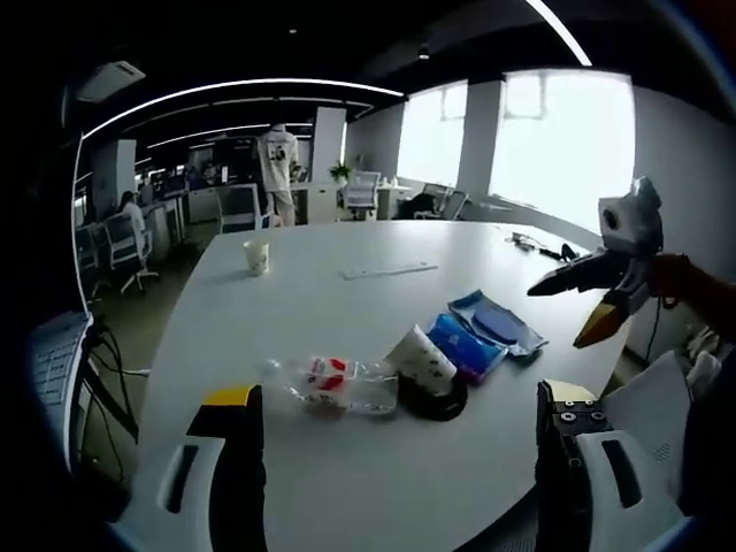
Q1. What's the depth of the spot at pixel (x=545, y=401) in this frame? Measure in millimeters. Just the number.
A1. 83

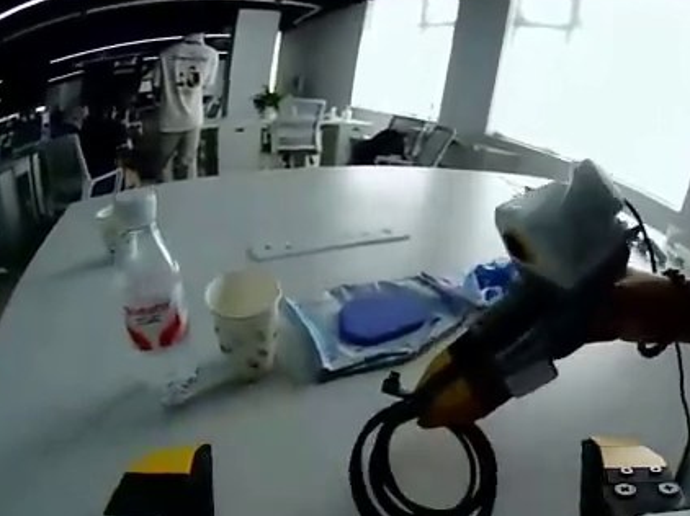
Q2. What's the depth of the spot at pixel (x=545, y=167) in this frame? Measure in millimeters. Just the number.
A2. 2225

